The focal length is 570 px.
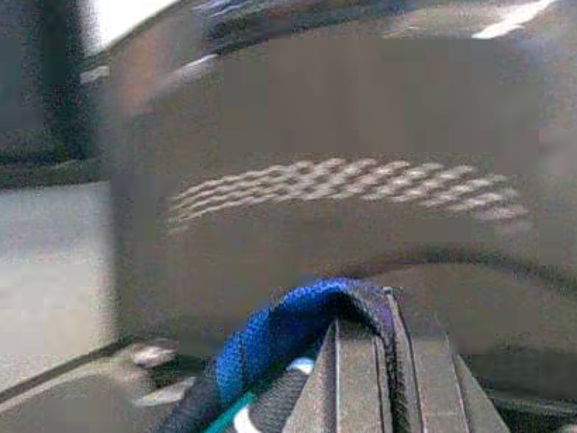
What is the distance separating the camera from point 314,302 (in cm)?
9.8

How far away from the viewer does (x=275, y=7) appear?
1.203 ft

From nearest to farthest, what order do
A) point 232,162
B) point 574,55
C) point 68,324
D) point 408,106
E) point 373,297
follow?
point 373,297
point 574,55
point 408,106
point 232,162
point 68,324

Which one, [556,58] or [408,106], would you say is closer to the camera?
[556,58]

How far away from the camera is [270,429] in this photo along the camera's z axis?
9.1 cm

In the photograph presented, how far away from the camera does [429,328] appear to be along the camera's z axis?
3.49 inches

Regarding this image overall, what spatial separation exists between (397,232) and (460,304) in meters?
0.057

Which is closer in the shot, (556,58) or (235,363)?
(235,363)

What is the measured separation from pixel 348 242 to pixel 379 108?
8.8cm

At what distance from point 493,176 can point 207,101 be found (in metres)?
0.211

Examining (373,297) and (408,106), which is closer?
(373,297)

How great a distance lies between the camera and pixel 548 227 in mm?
289

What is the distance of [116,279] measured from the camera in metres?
0.489

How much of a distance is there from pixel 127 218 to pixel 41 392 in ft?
0.487

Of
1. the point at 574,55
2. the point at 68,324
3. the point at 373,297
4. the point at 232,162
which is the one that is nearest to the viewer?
the point at 373,297

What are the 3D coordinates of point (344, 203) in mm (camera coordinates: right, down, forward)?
(36, -9, 366)

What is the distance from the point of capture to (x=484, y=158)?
306 mm

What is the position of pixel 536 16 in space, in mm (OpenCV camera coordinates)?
(124, -100, 279)

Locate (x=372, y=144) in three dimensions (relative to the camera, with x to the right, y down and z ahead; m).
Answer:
(0.051, -0.044, 0.346)

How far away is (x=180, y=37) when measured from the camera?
0.422 meters

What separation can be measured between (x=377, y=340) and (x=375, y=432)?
1.9 centimetres

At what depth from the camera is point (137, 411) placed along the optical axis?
43.6 cm

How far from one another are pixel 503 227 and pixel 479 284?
0.037 meters
